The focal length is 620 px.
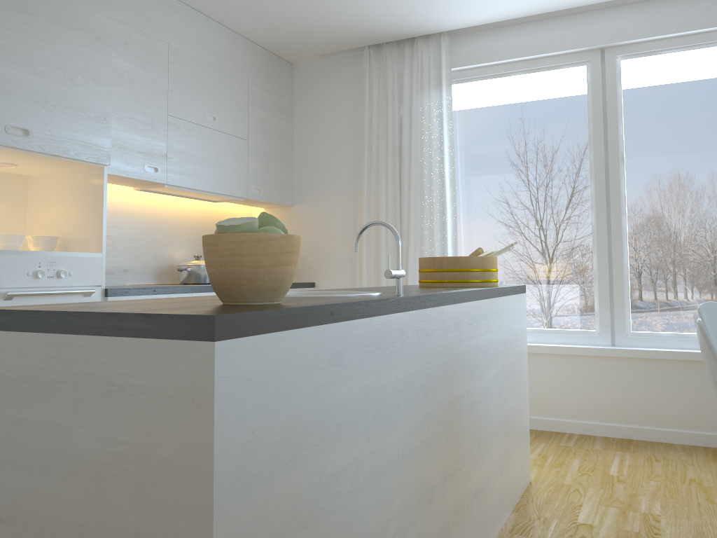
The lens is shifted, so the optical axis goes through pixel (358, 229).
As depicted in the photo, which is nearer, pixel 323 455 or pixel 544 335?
pixel 323 455

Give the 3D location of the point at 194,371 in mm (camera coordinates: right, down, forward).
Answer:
(-250, 216, 944)

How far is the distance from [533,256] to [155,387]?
353cm

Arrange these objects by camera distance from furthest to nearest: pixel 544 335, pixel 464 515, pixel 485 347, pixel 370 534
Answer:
pixel 544 335
pixel 485 347
pixel 464 515
pixel 370 534

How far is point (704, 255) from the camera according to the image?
373 cm

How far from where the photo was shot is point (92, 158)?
9.66ft

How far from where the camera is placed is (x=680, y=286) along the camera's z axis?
3.78 meters

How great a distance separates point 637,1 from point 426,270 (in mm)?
2387

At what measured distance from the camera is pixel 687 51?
12.6ft

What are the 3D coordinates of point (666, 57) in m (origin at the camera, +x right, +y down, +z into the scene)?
(1.94, -1.08, 3.89)

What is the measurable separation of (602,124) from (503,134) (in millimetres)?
645

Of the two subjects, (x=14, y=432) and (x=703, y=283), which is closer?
(x=14, y=432)

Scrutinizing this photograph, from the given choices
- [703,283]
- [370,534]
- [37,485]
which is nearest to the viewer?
[37,485]

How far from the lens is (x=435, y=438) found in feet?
5.89

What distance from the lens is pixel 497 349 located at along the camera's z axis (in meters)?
2.51

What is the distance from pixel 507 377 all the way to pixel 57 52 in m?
2.45

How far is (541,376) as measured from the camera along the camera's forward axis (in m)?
4.02

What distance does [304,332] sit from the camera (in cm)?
116

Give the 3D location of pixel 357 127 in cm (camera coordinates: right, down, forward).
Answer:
(-1, -78, 471)

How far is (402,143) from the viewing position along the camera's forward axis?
4.43 metres

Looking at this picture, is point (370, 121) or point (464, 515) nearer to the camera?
point (464, 515)

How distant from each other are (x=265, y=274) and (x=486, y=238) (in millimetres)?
3281

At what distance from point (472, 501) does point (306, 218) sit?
304 centimetres
